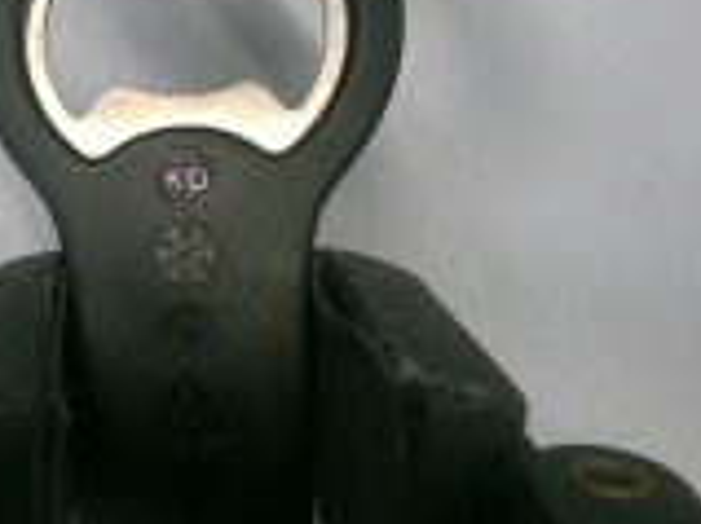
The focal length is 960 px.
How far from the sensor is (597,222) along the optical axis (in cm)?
13.3

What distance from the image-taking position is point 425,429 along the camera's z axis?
0.076 meters

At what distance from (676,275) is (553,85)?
29 millimetres

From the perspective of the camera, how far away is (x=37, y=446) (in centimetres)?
7.2

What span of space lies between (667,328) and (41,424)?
86 millimetres

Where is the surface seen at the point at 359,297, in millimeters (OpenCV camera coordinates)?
(0, 3, 92)

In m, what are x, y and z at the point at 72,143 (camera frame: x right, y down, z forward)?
(-0.026, -0.011, 0.089)

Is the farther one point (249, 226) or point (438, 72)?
point (438, 72)

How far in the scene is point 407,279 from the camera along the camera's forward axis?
0.324ft

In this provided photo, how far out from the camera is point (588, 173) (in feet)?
0.440

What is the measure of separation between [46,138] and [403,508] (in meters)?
0.046

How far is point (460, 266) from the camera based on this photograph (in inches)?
5.22

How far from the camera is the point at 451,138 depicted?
135 millimetres

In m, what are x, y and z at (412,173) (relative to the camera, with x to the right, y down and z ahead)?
(0.007, -0.011, 0.135)

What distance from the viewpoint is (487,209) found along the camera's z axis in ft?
0.438

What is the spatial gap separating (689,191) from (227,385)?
0.233 ft

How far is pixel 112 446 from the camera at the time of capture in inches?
3.44

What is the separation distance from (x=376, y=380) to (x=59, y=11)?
87 mm

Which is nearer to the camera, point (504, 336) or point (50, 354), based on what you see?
point (50, 354)

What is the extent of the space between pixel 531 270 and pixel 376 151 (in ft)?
0.083

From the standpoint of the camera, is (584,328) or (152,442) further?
(584,328)
